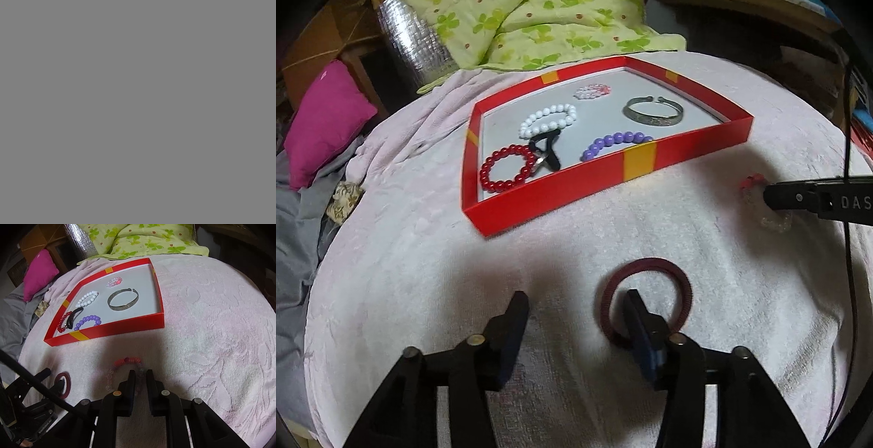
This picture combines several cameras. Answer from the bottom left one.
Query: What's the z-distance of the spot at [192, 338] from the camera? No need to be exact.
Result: About 13 centimetres.
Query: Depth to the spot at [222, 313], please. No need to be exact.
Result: About 14 centimetres.
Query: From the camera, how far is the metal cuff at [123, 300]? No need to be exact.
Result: About 19 centimetres.
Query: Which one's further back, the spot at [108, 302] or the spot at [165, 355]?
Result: The spot at [108, 302].
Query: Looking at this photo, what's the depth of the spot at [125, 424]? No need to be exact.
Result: About 10 centimetres.
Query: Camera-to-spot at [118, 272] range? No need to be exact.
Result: About 28 centimetres.
